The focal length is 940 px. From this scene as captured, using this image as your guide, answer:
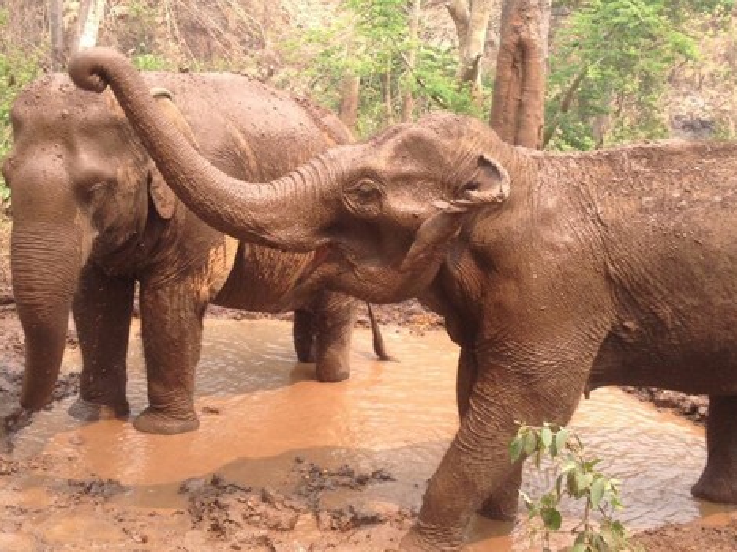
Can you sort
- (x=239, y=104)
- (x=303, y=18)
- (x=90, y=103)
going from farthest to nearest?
(x=303, y=18), (x=239, y=104), (x=90, y=103)

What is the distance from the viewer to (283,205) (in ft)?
12.2

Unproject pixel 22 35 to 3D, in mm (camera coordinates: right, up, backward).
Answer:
(-8025, 5589, -21528)

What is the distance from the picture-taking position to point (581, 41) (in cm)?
1635

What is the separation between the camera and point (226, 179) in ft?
12.0

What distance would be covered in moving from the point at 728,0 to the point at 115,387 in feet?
61.7

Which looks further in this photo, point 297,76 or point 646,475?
point 297,76

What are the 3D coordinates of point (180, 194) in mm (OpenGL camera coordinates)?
(-732, 317, -3630)

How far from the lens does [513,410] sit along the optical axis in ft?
13.3

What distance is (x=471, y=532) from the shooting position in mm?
4686

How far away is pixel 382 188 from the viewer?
12.5 feet

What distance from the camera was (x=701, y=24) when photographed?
90.6 ft

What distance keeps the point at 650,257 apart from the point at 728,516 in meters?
1.75

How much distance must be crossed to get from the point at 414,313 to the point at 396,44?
7.74 metres

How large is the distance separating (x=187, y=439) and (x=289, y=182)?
2554 mm

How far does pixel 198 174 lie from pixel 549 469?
123 inches

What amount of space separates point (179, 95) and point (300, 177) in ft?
6.61

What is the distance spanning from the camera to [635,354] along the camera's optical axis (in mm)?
4395

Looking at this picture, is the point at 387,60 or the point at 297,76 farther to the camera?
the point at 297,76

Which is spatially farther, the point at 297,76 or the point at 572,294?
the point at 297,76

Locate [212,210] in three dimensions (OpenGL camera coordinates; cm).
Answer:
(-60, 25, -359)

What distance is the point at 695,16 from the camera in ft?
72.6

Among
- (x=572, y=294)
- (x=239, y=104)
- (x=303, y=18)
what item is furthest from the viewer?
(x=303, y=18)
